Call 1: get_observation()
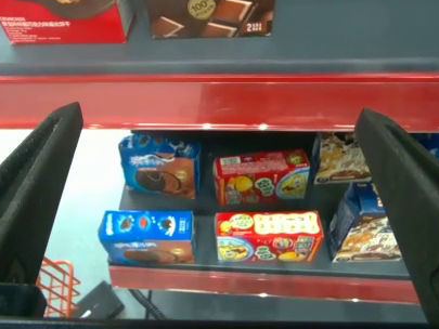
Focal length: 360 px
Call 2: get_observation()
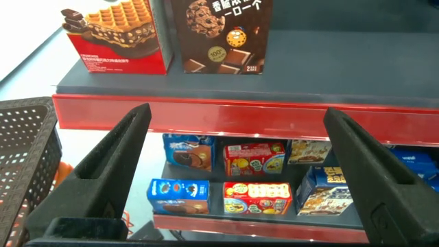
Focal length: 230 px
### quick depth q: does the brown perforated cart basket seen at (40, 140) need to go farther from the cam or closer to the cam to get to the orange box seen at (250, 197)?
Farther.

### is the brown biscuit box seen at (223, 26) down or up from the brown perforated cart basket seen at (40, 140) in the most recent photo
Up.

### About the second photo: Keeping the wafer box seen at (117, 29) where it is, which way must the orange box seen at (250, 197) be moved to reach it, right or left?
Left.

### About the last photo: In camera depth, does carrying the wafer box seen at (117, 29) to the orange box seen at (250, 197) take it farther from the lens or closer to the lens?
Farther.

